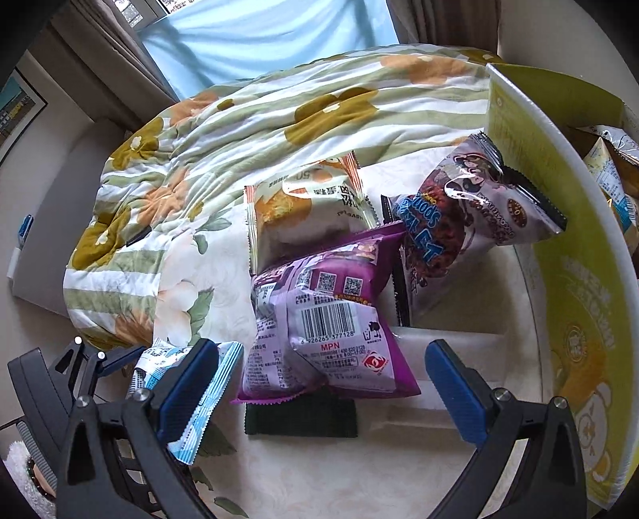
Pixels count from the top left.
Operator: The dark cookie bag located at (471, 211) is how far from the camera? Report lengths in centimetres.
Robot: 11.8cm.
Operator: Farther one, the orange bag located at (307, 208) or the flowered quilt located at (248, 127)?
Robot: The flowered quilt.
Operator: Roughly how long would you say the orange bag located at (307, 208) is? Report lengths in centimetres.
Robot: 9.8cm.
